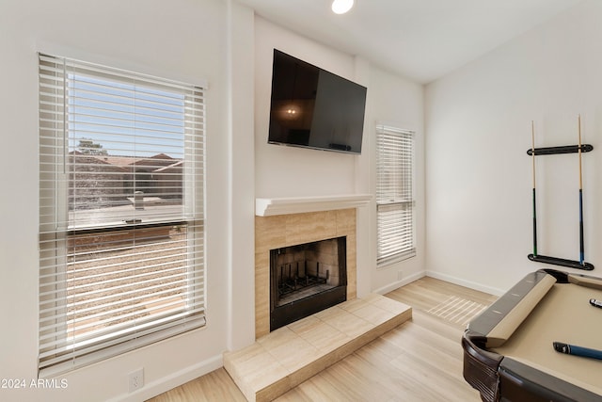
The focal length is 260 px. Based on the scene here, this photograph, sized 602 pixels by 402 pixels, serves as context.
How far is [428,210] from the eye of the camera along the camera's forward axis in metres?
4.11

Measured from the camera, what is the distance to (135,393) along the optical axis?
5.67 ft

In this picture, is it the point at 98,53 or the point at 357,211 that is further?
the point at 357,211

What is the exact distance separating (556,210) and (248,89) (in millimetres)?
3513

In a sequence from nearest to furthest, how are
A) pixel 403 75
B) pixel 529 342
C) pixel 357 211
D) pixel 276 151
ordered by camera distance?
pixel 529 342
pixel 276 151
pixel 357 211
pixel 403 75

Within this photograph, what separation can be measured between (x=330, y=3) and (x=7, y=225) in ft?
8.75

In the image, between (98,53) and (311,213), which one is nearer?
(98,53)

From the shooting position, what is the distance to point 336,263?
2.92m

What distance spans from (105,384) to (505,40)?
16.6 feet

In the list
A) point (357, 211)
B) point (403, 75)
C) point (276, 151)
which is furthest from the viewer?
point (403, 75)

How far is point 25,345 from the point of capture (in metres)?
1.43

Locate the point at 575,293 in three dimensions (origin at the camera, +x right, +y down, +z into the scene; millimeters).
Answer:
(1662, 559, 1590)

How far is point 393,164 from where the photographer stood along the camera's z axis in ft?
12.0

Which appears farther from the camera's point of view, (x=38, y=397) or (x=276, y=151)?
(x=276, y=151)

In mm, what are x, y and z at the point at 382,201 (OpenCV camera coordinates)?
(1084, 0, 3496)

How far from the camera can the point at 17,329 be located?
4.62 ft

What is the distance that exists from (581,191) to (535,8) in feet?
6.36

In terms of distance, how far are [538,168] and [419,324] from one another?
227 cm

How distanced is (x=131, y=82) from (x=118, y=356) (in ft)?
5.83

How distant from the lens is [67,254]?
61.1 inches

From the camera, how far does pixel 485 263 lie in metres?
3.51

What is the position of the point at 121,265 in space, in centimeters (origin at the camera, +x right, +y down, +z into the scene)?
(-117, 42, 171)

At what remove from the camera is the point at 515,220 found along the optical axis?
323cm
